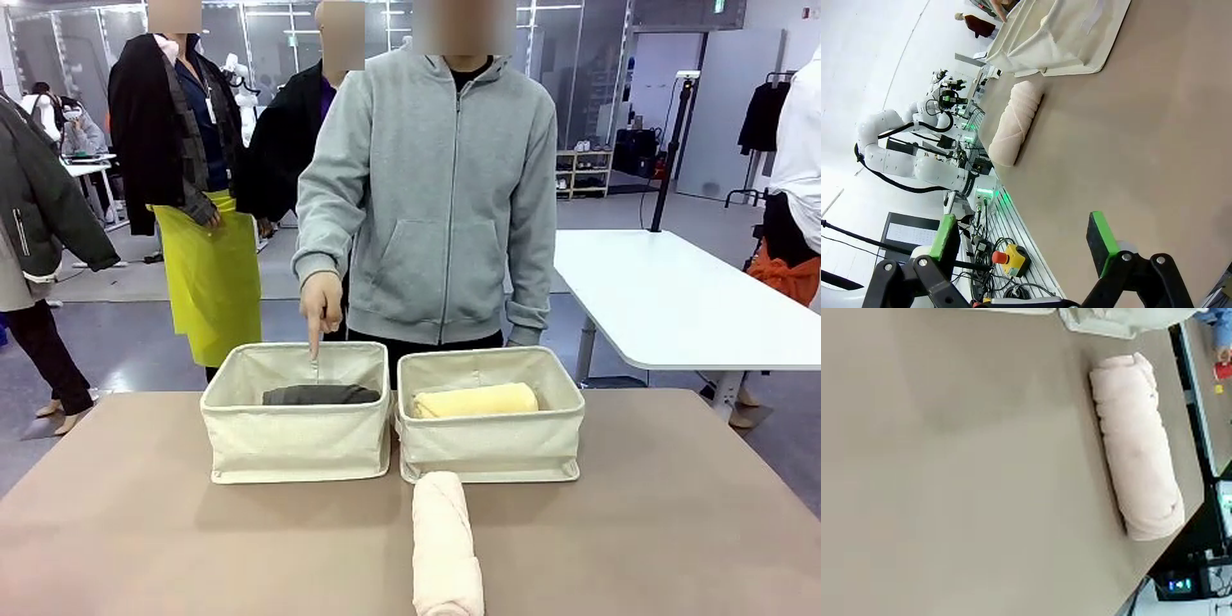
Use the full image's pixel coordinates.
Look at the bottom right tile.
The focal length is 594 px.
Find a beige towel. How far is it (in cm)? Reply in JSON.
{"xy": [1139, 445], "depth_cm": 66.3}
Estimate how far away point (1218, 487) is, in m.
2.12
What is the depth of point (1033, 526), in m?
0.50
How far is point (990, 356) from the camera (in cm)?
48.1
